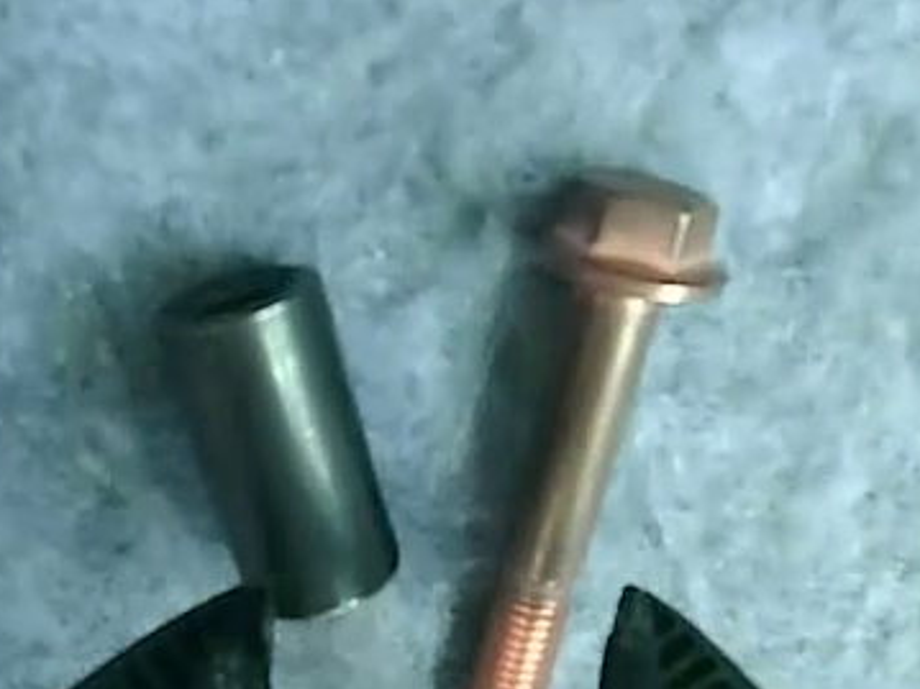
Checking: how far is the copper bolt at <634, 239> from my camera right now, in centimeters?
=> about 11.3 cm
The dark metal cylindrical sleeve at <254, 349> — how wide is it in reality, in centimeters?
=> about 1.7 cm
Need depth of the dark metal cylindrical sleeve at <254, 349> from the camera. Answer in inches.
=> about 4.4 in
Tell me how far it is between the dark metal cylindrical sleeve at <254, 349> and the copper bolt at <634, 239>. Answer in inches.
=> about 1.5 in
